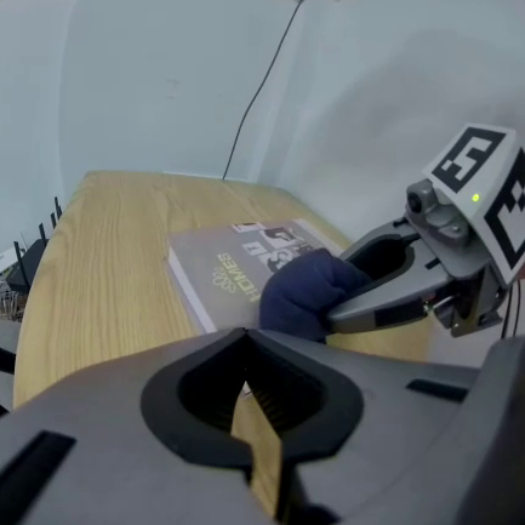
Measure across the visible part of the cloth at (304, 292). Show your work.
Actual size ~ 5.3 cm
Endpoints: (279, 270), (328, 314)
Size in pixels = sqrt((328 - 279)**2 + (314 - 270)**2) = 66 px
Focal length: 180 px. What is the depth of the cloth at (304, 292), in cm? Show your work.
Depth = focal length * actual size / size in pixels = 180 * 5.3 / 66 = 14.5 cm
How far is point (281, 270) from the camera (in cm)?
15.3
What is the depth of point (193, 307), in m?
0.158
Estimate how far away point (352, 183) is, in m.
0.467
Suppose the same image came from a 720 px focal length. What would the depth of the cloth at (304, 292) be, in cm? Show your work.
Depth = focal length * actual size / size in pixels = 720 * 5.3 / 66 = 57.8 cm
